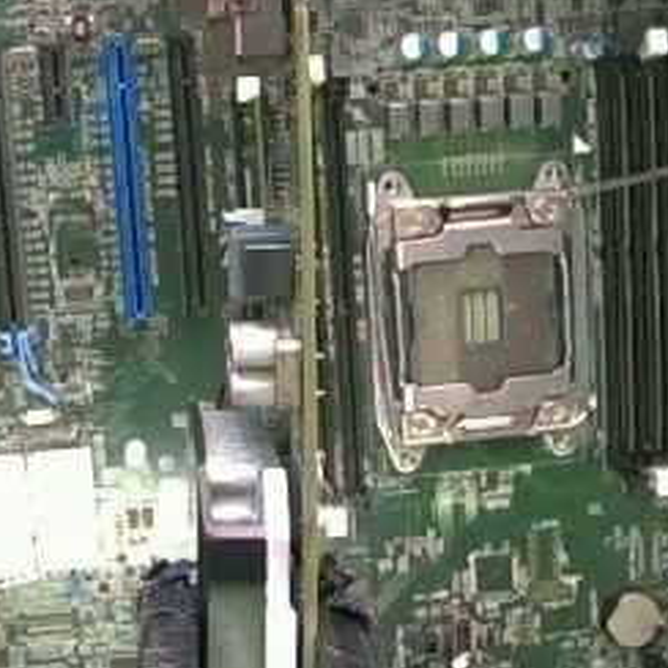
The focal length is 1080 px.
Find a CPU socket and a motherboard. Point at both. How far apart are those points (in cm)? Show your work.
CPU socket: pixel (472, 275), depth ≈ 36.5 cm
Motherboard: pixel (23, 171), depth ≈ 35.2 cm
Offset in the image plane ≈ 15.3 cm
Depth offset = 36.5 - 35.2 = 1.3 cm
Distance = √(offset in the image plane² + depth offset²) = √(15.3² + 1.3²) = 15.4 cm
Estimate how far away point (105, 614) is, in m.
0.371
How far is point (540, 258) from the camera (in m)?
0.367
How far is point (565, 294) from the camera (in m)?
0.369
